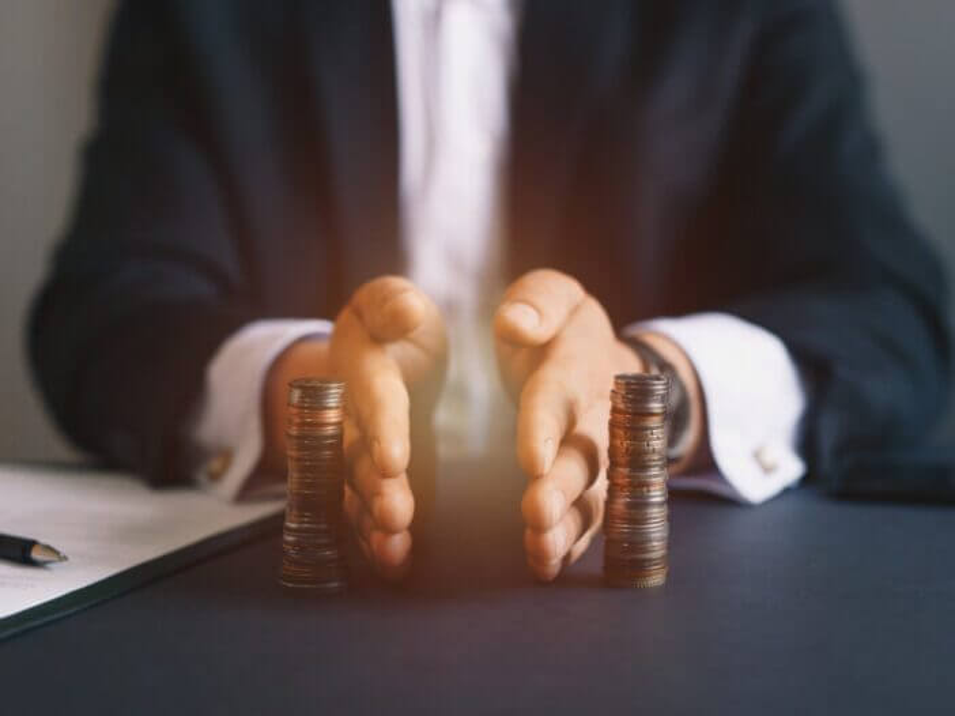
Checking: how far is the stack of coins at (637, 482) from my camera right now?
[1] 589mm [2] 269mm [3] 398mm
1
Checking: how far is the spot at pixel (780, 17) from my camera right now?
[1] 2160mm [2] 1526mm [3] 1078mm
3
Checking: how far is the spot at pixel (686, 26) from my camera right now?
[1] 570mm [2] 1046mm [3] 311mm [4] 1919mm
2
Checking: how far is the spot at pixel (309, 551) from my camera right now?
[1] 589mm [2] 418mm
1
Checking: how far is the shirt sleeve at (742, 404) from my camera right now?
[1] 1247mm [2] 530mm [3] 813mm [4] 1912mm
3
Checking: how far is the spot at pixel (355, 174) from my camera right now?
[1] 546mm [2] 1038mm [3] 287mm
2
